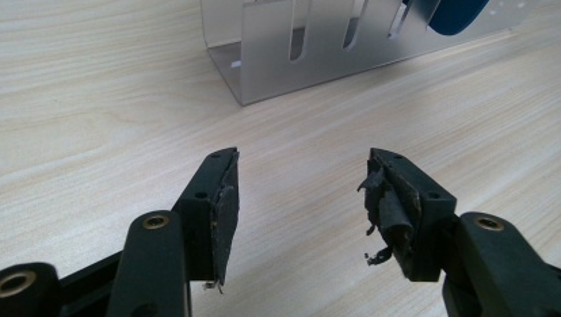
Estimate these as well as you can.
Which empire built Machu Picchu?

The Inca Empire built Machu Picchu in the 15th century.

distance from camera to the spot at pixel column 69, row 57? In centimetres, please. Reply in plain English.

Around 19.5 centimetres.

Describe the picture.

Two black gripper fingers with worn, peeling pads reach over a light wood-grain surface toward a slotted silver metal piece, with part of a dark blue object behind it.

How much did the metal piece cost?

Can't tell from the photo

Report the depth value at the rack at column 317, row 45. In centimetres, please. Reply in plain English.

17.5 centimetres, roughly.

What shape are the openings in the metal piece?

Long, narrow rounded slots

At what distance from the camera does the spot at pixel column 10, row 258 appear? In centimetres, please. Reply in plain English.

Roughly 12.4 centimetres.

